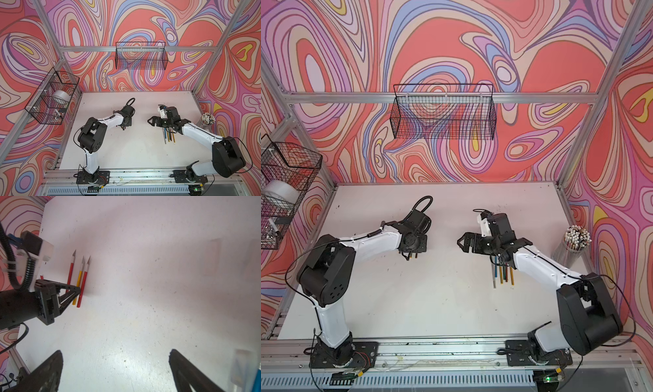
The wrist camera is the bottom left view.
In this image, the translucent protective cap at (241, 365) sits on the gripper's right.
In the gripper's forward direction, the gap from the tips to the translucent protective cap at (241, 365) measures 1.9 centimetres.
